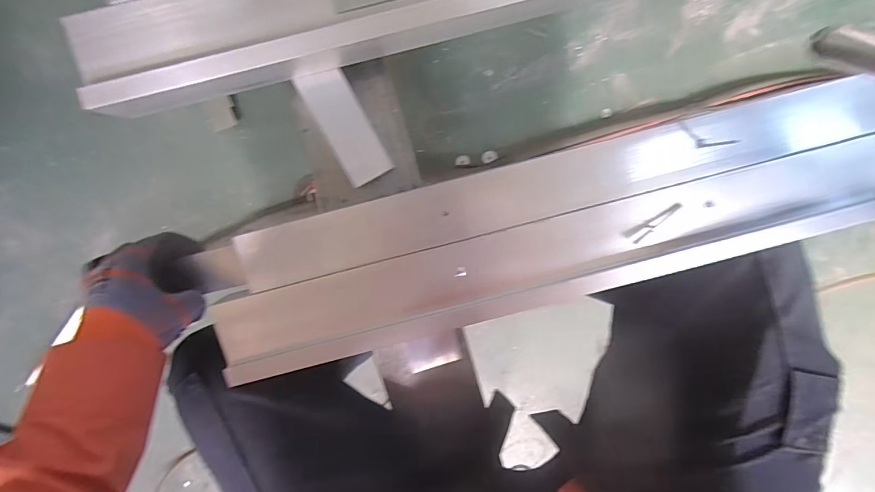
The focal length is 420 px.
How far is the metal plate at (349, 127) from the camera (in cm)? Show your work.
Edges: (314, 71), (374, 179)
Physical span ≈ 11.2 cm
Apparent span = √((374 - 314)² + (179 - 71)²) = 124 px
Depth = focal length · physical span / apparent span = 420 · 11.2 / 124 = 37.9 cm
